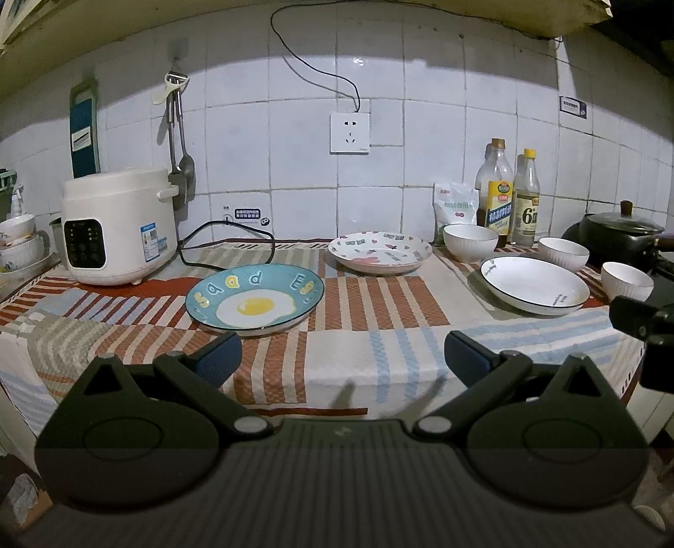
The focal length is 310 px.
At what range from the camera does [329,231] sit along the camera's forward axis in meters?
0.740

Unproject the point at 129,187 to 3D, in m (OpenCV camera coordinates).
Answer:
(-0.368, -0.128, 0.450)

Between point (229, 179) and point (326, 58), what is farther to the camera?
point (229, 179)

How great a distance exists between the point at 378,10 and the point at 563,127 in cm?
58.1

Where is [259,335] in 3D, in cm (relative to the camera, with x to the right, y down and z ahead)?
(-10.2, 9.5, 38.3)

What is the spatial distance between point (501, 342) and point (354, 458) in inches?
14.54

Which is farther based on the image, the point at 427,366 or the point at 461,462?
the point at 427,366

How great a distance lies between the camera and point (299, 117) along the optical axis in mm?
644

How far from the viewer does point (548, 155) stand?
0.685 metres

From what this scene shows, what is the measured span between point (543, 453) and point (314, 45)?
0.756 metres

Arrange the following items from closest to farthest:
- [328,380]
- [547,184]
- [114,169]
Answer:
1. [328,380]
2. [114,169]
3. [547,184]

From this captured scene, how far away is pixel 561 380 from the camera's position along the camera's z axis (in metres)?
0.068

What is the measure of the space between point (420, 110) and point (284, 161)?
333 millimetres

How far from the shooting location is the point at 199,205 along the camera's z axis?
0.702 metres

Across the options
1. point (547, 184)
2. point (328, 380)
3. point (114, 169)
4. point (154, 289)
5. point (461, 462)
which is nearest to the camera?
point (461, 462)

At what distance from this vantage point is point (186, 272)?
56.7 centimetres

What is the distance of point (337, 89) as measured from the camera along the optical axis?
0.625 m

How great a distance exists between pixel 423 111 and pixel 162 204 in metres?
0.603

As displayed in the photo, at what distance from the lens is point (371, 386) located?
32.2 centimetres

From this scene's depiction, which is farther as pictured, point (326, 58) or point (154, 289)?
point (326, 58)

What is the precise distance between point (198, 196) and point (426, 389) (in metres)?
0.648

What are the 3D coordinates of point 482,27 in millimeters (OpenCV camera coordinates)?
(358, -585, 563)

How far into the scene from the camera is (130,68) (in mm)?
555
